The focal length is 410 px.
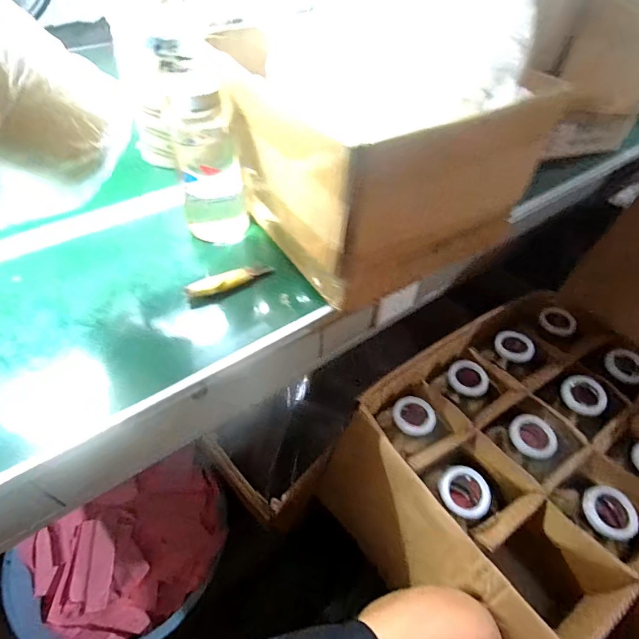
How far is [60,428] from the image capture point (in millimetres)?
406

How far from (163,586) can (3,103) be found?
2.396 feet

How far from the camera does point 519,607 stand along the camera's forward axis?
1.392ft

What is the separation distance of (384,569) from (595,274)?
593 millimetres

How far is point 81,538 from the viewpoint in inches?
28.01

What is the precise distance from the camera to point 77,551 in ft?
2.288

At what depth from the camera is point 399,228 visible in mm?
434

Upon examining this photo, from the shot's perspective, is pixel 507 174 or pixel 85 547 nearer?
pixel 507 174

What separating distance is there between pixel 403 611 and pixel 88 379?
1.334ft

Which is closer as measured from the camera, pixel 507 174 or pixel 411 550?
pixel 507 174

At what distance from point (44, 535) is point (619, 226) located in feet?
3.611

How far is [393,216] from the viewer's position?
16.31 inches

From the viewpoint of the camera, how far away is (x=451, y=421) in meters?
0.573

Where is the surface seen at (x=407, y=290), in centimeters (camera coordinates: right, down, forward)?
(14.0, -4.5, 64.4)

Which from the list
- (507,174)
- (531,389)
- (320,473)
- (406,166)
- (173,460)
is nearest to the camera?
(406,166)

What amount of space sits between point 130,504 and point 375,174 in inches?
28.73

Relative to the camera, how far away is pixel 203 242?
59.3 centimetres

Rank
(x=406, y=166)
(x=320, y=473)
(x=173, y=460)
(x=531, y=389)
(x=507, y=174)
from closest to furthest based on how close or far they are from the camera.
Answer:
(x=406, y=166) < (x=507, y=174) < (x=531, y=389) < (x=320, y=473) < (x=173, y=460)

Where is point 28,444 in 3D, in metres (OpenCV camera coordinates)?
(-0.282, 0.121, 0.394)

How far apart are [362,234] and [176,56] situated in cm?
46.2

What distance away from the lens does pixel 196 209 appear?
1.939 feet

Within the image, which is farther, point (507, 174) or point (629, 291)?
point (629, 291)

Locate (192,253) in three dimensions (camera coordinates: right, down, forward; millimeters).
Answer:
(-182, -94, 583)
